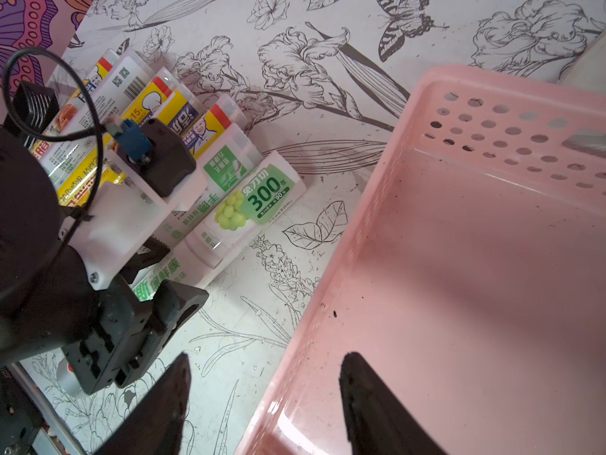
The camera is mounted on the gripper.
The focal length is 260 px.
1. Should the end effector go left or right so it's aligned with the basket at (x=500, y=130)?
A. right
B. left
A.
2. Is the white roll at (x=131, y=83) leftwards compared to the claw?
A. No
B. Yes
B.
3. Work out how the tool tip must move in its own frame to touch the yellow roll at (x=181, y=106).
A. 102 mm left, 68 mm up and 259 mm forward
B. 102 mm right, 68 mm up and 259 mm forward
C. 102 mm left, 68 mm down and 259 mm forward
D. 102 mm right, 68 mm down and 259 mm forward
A.
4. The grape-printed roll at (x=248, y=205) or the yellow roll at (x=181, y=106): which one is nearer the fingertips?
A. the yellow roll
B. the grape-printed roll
B.
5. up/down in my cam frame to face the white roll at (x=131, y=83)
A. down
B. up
B.
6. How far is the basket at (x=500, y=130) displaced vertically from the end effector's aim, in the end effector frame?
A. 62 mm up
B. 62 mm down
A.
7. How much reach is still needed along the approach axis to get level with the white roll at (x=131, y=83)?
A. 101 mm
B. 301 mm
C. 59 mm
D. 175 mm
B.
